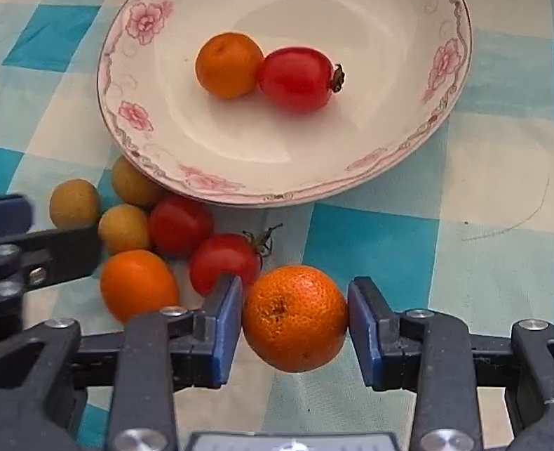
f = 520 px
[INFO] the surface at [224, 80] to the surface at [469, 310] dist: 15.3 cm
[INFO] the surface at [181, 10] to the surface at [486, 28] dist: 17.2 cm
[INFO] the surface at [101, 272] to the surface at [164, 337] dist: 13.7 cm
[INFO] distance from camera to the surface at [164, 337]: 8.9 cm
